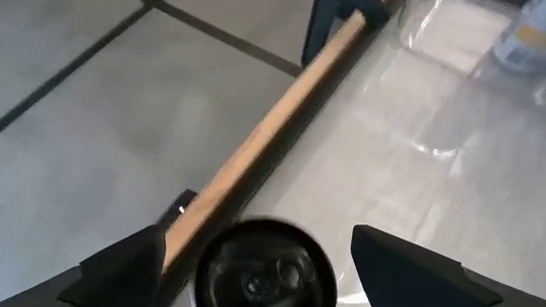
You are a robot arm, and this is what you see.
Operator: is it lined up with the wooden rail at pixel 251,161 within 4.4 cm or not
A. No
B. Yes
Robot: B
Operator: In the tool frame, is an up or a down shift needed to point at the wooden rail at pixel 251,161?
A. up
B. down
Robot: B
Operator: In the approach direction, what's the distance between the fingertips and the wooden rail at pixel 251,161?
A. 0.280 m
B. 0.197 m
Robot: B
